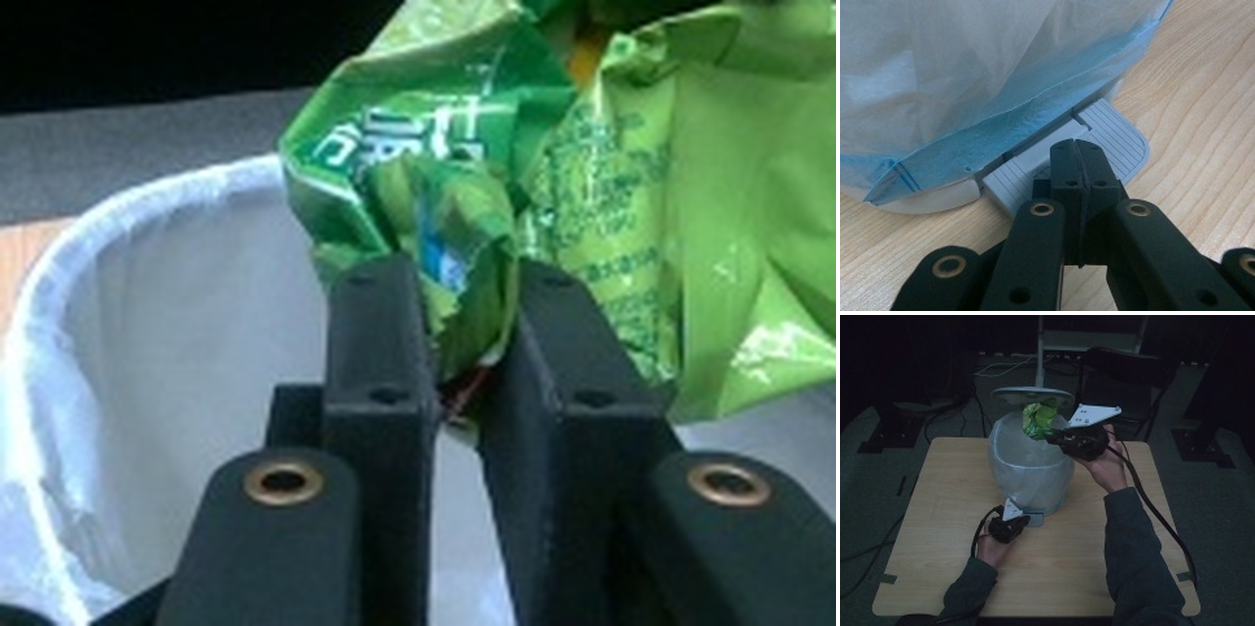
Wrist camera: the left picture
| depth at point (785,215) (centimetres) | 12.8 |
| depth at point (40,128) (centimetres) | 140.9 |
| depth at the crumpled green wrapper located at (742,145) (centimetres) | 12.9 |
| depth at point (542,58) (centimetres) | 12.2 |
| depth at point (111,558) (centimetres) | 15.9 |
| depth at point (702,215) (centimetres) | 12.8 |
